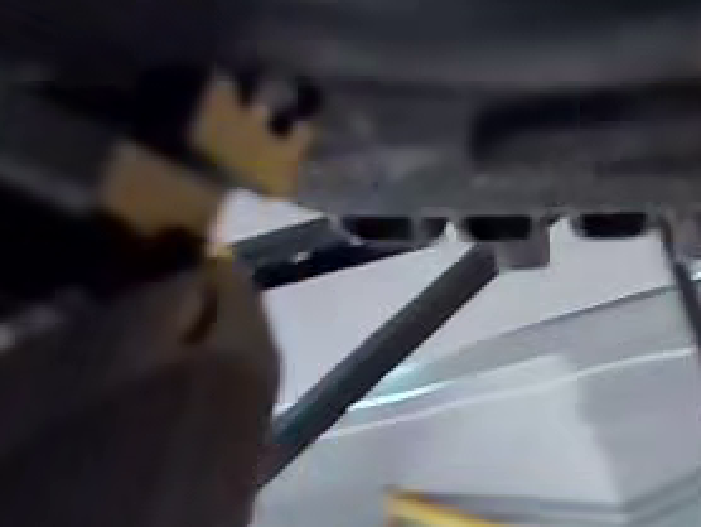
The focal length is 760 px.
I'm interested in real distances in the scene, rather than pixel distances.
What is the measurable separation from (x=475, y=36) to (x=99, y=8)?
2.4 centimetres

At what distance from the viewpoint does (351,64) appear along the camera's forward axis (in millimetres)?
56

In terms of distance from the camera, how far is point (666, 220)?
86 millimetres

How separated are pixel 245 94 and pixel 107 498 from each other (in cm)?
3.1

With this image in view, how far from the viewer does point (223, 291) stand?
6.3 centimetres

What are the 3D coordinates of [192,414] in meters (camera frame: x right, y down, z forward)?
(-0.013, 0.012, 0.063)

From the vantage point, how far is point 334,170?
0.072 meters

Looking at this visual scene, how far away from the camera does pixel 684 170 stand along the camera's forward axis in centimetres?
6.5

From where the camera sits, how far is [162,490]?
2.46 inches

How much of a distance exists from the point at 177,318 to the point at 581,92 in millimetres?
34

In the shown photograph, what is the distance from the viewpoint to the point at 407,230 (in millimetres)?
94

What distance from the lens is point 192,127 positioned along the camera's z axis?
56 mm

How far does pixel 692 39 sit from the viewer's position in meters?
0.051

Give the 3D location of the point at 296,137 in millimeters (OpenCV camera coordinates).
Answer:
(-4, -10, 63)

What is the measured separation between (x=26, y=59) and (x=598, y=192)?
0.151 feet

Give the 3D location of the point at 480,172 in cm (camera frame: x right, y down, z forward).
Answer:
(1.2, -0.8, 6.9)
